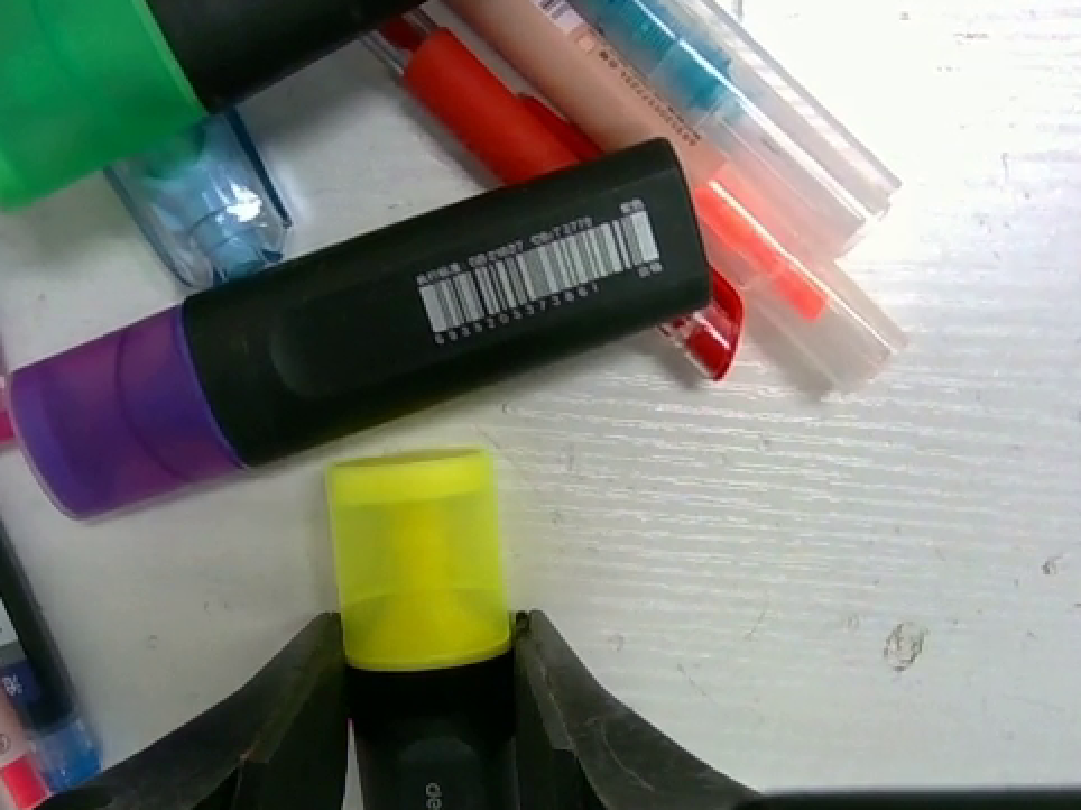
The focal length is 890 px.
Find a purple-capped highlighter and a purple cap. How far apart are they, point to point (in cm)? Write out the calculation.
Purple-capped highlighter: at (368, 330), depth: about 12.3 cm
Purple cap: at (115, 427), depth: about 13.1 cm
Gap across the image: about 4.1 cm
Depth gap = 13.1 - 12.3 = 0.8 cm
Distance = sqrt(gap across the image^2 + depth gap^2) = sqrt(4.1^2 + 0.8^2) = 4.2 cm
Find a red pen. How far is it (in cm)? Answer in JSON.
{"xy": [503, 129], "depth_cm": 12.9}
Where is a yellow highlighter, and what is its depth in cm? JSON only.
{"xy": [413, 517], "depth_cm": 13.3}
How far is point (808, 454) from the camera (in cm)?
14.3
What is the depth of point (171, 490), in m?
0.14
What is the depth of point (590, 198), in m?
0.12
